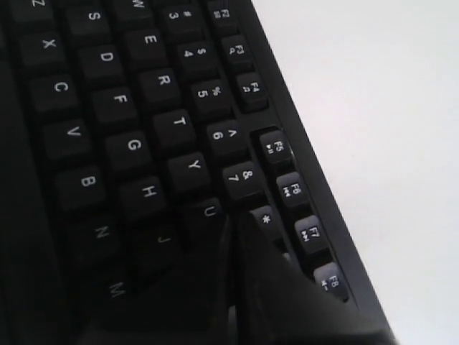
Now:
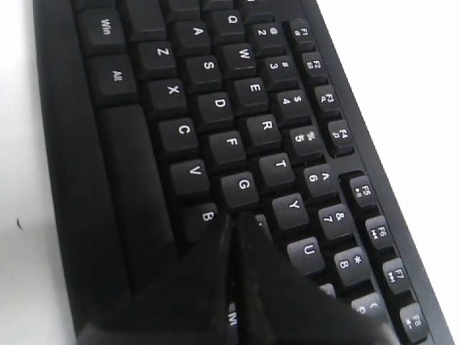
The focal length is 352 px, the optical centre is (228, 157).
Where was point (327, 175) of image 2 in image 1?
[234, 132]
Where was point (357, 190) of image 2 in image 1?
[268, 146]
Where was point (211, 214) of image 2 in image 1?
[94, 179]
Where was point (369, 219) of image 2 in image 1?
[281, 176]
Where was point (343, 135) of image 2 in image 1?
[255, 89]
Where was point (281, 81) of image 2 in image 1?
[182, 32]
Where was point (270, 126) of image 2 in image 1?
[167, 81]
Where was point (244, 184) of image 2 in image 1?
[135, 144]
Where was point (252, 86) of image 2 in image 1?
[147, 38]
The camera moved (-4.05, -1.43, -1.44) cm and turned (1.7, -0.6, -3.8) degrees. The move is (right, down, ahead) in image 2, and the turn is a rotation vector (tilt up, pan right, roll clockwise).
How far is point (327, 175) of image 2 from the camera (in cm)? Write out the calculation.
Match in image 1: (234, 132)
Lens distortion: small
Without the rotation = (234, 132) rotated by (-1.7, 0.6, 3.8) degrees = (239, 143)
Shift in x = 239 − 327 = -88 px
Pixels from centre = 239 − 228 = 11 px
Depth = (focal length × move right − pixels from centre × move ahead) ÷ shift = (352 × (-4.05) − 11 × (-1.44)) ÷ (-88) = (-1425.6 − (-15.84)) ÷ (-88) = -1409.76 ÷ (-88) = 16.0 cm
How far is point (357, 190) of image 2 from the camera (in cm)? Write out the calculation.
Match in image 1: (268, 146)
Lens distortion: small
Without the rotation = (268, 146) rotated by (-1.7, 0.6, 3.8) degrees = (272, 159)
Shift in x = 272 − 357 = -85 px
Pixels from centre = 272 − 228 = 44 px
Depth = (focal length × move right − pixels from centre × move ahead) ÷ shift = (352 × (-4.05) − 44 × (-1.44)) ÷ (-85) = (-1425.6 − (-63.36)) ÷ (-85) = -1362.24 ÷ (-85) = 16.0 cm
